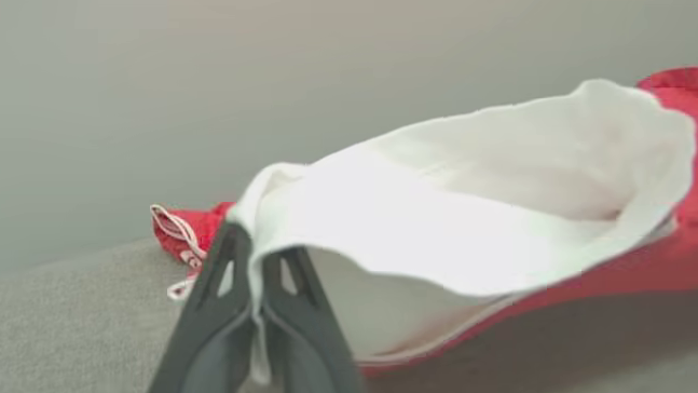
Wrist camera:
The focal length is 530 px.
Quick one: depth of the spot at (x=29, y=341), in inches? 10.2 in
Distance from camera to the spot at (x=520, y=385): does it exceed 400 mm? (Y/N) N
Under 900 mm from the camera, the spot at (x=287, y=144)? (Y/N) Y
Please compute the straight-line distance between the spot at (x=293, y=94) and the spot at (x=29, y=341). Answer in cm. 35.3 cm
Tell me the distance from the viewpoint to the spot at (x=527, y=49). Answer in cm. 59.6 cm
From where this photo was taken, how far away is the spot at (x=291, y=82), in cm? 52.8 cm
